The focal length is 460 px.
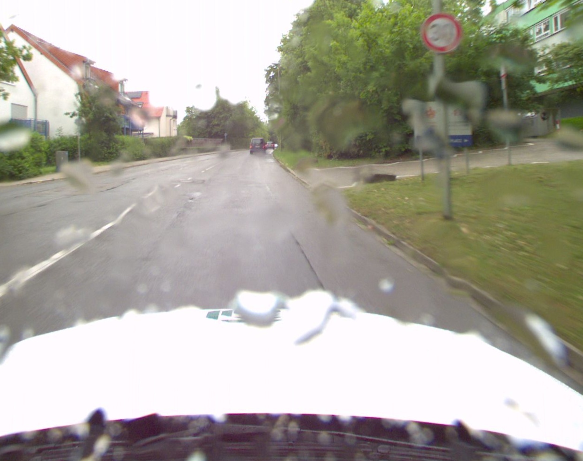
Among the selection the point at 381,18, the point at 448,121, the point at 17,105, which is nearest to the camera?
the point at 381,18

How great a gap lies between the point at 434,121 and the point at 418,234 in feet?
21.6

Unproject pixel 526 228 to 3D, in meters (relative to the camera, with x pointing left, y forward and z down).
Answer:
(-3.02, 6.49, -0.09)

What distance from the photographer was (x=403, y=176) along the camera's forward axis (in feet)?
50.0

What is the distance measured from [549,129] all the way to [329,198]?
72.4ft

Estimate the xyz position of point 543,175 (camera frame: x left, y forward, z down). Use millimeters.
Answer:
(-5849, 11514, -1370)

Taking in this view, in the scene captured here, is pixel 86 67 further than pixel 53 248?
Yes

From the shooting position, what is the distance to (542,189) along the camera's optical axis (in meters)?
9.40

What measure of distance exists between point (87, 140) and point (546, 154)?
27865mm

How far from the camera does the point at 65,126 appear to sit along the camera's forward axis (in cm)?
3435

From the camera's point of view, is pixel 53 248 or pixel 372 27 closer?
pixel 53 248

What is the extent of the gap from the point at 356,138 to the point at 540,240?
16.2 metres

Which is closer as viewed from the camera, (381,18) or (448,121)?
(381,18)

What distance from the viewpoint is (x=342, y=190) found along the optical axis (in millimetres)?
12679

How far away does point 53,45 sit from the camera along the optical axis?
125 ft

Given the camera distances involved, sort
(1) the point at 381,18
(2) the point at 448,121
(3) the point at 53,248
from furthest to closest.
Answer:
(2) the point at 448,121 → (1) the point at 381,18 → (3) the point at 53,248

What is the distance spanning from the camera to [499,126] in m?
22.2

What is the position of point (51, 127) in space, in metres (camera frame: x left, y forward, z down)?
(19.65, 34.30, -8.05)

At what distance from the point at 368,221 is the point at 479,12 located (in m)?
4.10

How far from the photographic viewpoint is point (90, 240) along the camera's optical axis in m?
6.79

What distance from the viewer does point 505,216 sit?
7.33 meters

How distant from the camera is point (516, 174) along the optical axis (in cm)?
1218

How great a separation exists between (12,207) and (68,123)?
27488 millimetres
